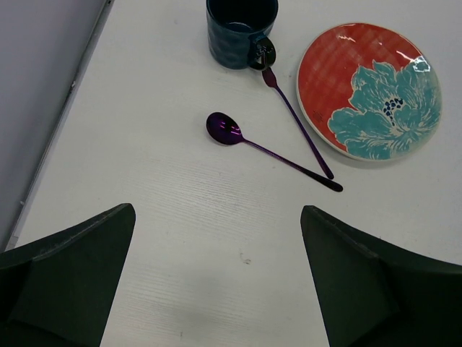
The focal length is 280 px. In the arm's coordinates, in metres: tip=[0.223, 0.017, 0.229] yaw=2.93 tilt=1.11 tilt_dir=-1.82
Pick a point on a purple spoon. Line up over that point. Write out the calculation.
Purple spoon: pixel (224, 129)
Where the gripper would land: (209, 229)
Offset right in the image ≈ 0.016 m
Offset up in the image ≈ 0.127 m
Image right, in the arm's axes = (cos(yaw), sin(yaw)) = (cos(2.93), sin(2.93)) = (-0.978, 0.210)
Image up, in the arm's axes = (-sin(yaw), cos(yaw)) = (-0.210, -0.978)
Move = offset right × image right + offset up × image up = 0.016 × (-0.978, 0.210) + 0.127 × (-0.210, -0.978) = (-0.042, -0.121) m
Target = tip + move = (0.223, 0.017) + (-0.042, -0.121) = (0.181, -0.104) m
Length of the move = √((-0.042)² + (-0.121)²) = 0.128 m
Lined up before moving (within 0.02 m)? 0.128 ≥ 0.02, so no
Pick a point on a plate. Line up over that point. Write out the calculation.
Plate: pixel (369, 92)
Where the gripper would land: (209, 229)
Offset right in the image ≈ 0.230 m
Offset up in the image ≈ 0.199 m
Image right, in the arm's axes = (cos(yaw), sin(yaw)) = (cos(2.93), sin(2.93)) = (-0.978, 0.210)
Image up, in the arm's axes = (-sin(yaw), cos(yaw)) = (-0.210, -0.978)
Move = offset right × image right + offset up × image up = 0.230 × (-0.978, 0.210) + 0.199 × (-0.210, -0.978) = (-0.267, -0.146) m
Target = tip + move = (0.223, 0.017) + (-0.267, -0.146) = (-0.044, -0.129) m
Length of the move = √((-0.267)² + (-0.146)²) = 0.304 m
Lined up before moving (within 0.02 m)? 0.304 ≥ 0.02, so no
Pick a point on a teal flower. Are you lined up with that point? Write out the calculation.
Teal flower: pixel (393, 118)
Where the gripper would land: (209, 229)
Offset right in the image ≈ 0.263 m
Offset up in the image ≈ 0.159 m
Image right, in the arm's axes = (cos(yaw), sin(yaw)) = (cos(2.93), sin(2.93)) = (-0.978, 0.210)
Image up, in the arm's axes = (-sin(yaw), cos(yaw)) = (-0.210, -0.978)
Move = offset right × image right + offset up × image up = 0.263 × (-0.978, 0.210) + 0.159 × (-0.210, -0.978) = (-0.291, -0.100) m
Target = tip + move = (0.223, 0.017) + (-0.291, -0.100) = (-0.068, -0.083) m
Length of the move = √((-0.291)² + (-0.100)²) = 0.308 m
Lined up (within 0.02 m)? 0.308 ≥ 0.02, so no
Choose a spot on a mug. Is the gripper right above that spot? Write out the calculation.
Mug: pixel (240, 23)
Where the gripper would land: (209, 229)
Offset right in the image ≈ 0.039 m
Offset up in the image ≈ 0.301 m
Image right, in the arm's axes = (cos(yaw), sin(yaw)) = (cos(2.93), sin(2.93)) = (-0.978, 0.210)
Image up, in the arm's axes = (-sin(yaw), cos(yaw)) = (-0.210, -0.978)
Move = offset right × image right + offset up × image up = 0.039 × (-0.978, 0.210) + 0.301 × (-0.210, -0.978) = (-0.101, -0.286) m
Target = tip + move = (0.223, 0.017) + (-0.101, -0.286) = (0.122, -0.269) m
Length of the move = √((-0.101)² + (-0.286)²) = 0.303 m
Lined up (within 0.02 m)? 0.303 ≥ 0.02, so no
